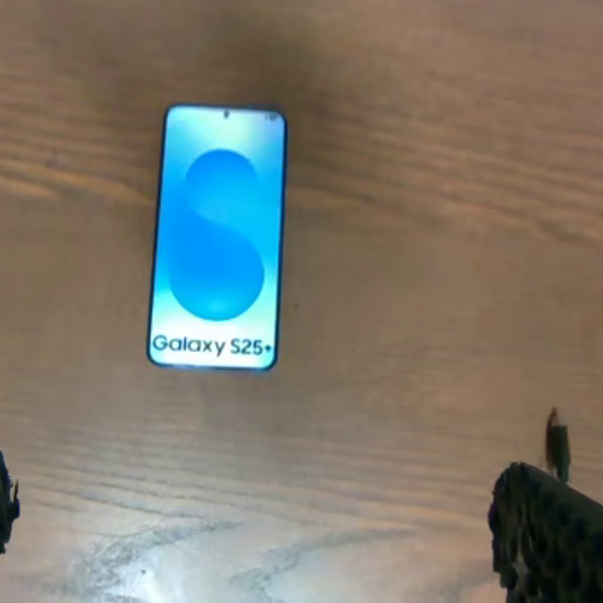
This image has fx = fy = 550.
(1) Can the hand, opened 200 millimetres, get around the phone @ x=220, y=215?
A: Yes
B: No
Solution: A: Yes
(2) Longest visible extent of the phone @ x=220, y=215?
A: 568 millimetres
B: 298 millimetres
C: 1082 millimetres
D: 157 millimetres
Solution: D: 157 millimetres
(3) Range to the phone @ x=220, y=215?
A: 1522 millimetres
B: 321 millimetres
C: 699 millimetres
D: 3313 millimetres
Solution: B: 321 millimetres
